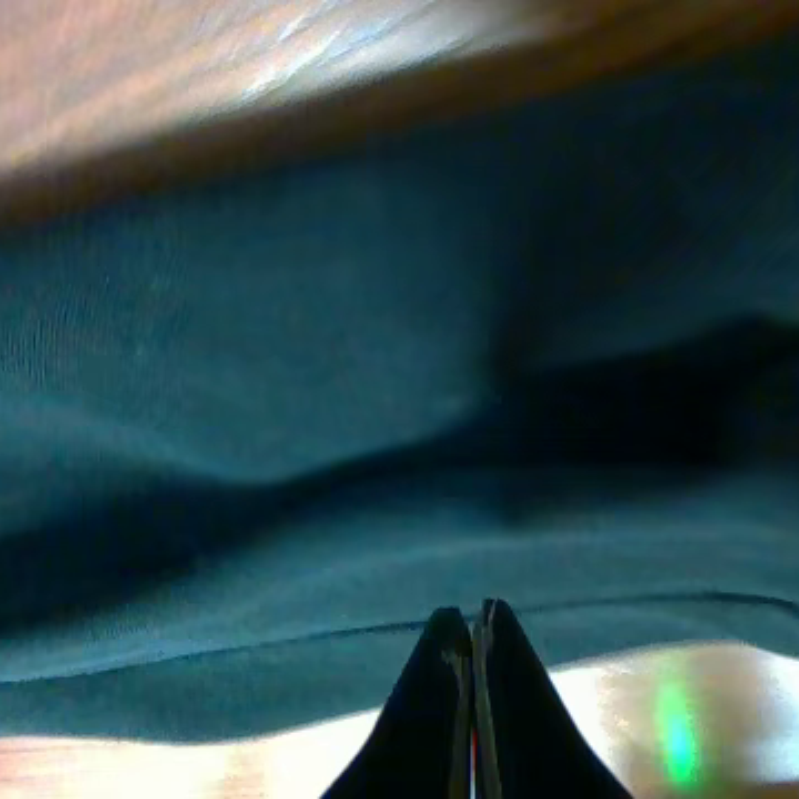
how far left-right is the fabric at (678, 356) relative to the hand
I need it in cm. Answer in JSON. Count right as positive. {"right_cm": 3.7}
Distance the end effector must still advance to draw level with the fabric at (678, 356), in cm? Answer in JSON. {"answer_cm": 4.6}
